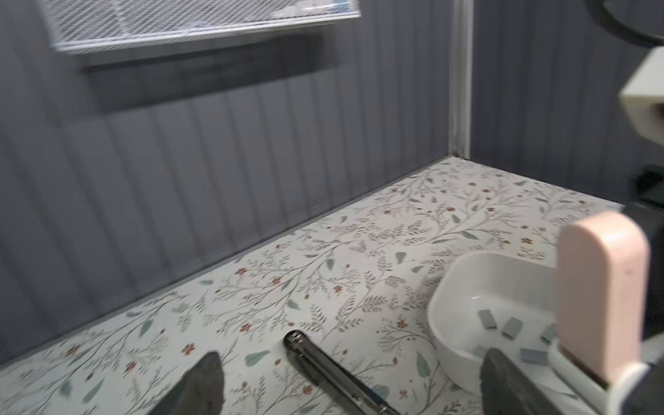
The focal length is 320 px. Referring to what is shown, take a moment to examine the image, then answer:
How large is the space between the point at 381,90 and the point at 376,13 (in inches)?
5.92

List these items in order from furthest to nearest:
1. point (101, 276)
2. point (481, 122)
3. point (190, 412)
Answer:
point (481, 122), point (101, 276), point (190, 412)

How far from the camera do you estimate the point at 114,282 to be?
0.565 metres

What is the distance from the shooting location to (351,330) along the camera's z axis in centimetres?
43.4

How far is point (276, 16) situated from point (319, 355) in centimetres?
41.3

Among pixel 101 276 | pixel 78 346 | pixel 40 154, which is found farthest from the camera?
pixel 101 276

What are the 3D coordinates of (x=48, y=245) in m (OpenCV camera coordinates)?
(-0.410, 0.050, 0.501)

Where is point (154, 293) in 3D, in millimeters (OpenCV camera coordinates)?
(-303, 136, 587)

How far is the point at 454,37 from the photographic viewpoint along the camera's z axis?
781 mm

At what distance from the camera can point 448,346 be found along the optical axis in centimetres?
31.5

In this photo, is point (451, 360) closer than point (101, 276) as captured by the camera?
Yes

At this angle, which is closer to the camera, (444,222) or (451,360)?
(451,360)

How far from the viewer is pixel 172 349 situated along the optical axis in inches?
18.09

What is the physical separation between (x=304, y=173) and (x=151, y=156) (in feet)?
0.914

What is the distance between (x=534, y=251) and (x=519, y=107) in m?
0.389

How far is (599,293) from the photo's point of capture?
4.32 inches

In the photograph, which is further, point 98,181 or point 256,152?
point 256,152

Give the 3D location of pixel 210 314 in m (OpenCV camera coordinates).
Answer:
(-0.178, 0.146, 0.504)

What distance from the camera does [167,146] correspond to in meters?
0.536

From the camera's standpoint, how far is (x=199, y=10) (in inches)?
15.33

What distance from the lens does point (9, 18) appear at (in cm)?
40.1

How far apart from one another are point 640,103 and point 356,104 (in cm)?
62.0

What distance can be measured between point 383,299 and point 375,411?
0.164m
